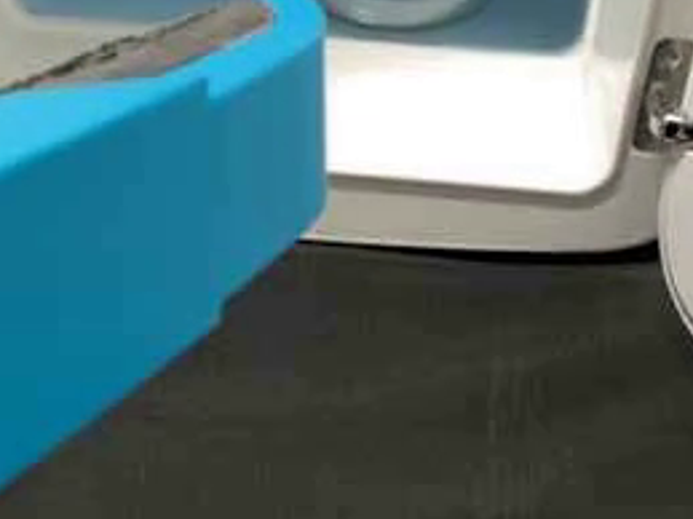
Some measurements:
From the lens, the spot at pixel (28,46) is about 394 mm away.
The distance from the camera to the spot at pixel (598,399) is 312 mm.
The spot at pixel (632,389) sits 315 mm from the camera.
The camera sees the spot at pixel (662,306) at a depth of 342 mm.
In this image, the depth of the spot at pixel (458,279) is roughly 351 mm.
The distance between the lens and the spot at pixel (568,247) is 353 mm.
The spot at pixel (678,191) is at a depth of 319 mm.
